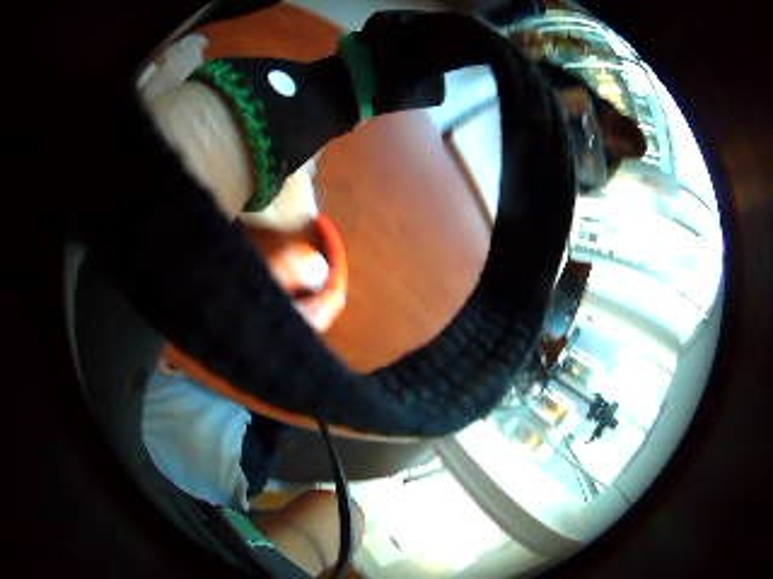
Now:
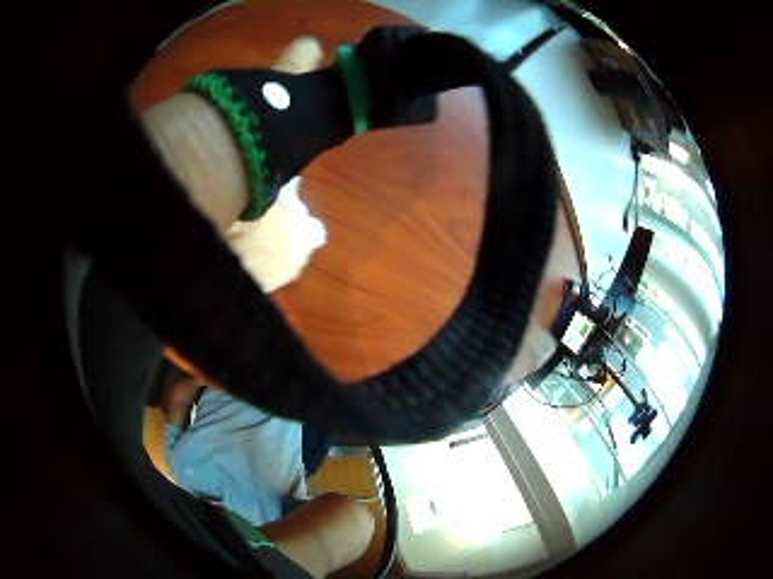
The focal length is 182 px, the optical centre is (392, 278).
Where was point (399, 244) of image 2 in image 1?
[369, 229]
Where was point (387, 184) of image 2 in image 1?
[368, 188]
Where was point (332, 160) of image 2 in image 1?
[339, 165]
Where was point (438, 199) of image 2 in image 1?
[398, 204]
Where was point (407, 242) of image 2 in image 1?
[374, 228]
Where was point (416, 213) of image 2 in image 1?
[383, 210]
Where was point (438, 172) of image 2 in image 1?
[400, 188]
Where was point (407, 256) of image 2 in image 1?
[372, 239]
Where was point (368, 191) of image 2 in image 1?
[356, 190]
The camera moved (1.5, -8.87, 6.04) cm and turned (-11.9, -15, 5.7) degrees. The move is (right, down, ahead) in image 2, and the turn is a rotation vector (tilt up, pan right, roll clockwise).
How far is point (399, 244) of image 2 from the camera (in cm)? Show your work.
In image 1: (369, 229)
Lens distortion: small
Corrected for the turn = (369, 229) rotated by (11.9, 15, -5.7) degrees = (410, 186)
Disparity in y = 186 - 244 = -58 px
Pixels from centre = 186 - 278 = -92 px
Depth = (focal length * move down - pixels from centre * move ahead) / disparity = (182 * (-8.87) - (-92) * 6.04) / (-58) = (-1614.34 - (-555.68)) / (-58) = -1058.66 / (-58) = 18.3 cm
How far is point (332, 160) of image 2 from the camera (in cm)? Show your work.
In image 1: (339, 165)
Lens distortion: too large to triangulate
Estimated depth ≈ 12.7 cm
